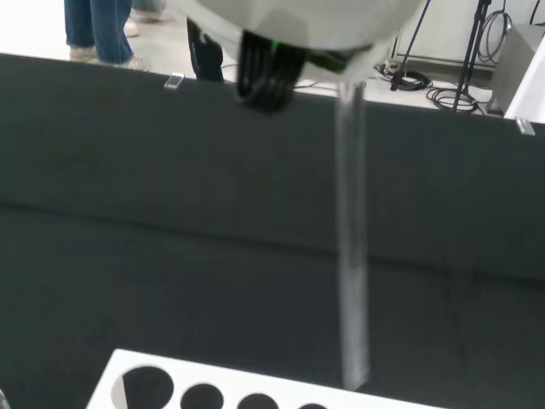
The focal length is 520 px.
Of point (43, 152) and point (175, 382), point (43, 152) is lower.
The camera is 328 mm above the tabletop.
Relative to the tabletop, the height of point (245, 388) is 89 mm.
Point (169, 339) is 0 mm above the tabletop.
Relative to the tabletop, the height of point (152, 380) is 81 mm.
